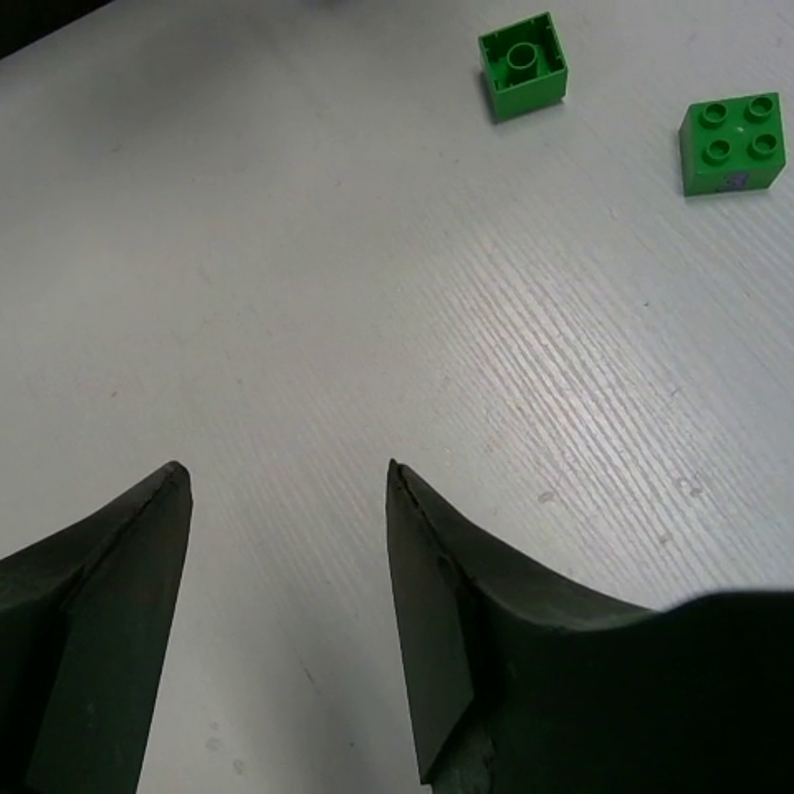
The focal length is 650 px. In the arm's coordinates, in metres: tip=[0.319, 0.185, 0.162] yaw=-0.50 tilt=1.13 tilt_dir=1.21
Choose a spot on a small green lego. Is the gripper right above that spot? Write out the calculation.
Small green lego: pixel (731, 139)
Spot straight below the gripper: (393, 516)
Gap right in the picture ~ 0.144 m
Gap up in the picture ~ 0.145 m
Picture right, in the arm's axes = (cos(yaw), sin(yaw)) = (cos(-0.50), sin(-0.50)) = (0.878, -0.479)
Picture up, in the arm's axes = (-sin(yaw), cos(yaw)) = (0.479, 0.878)
Move = gap right * picture right + gap up * picture up = 0.144 * (0.878, -0.479) + 0.145 * (0.479, 0.878) = (0.196, 0.058) m
Goal = tip + move = (0.319, 0.185) + (0.196, 0.058) = (0.515, 0.243) m
Length of the move = sqrt(0.196**2 + 0.058**2) = 0.204 m
Lined up (within 0.02 m)? 0.204 >= 0.02, so no
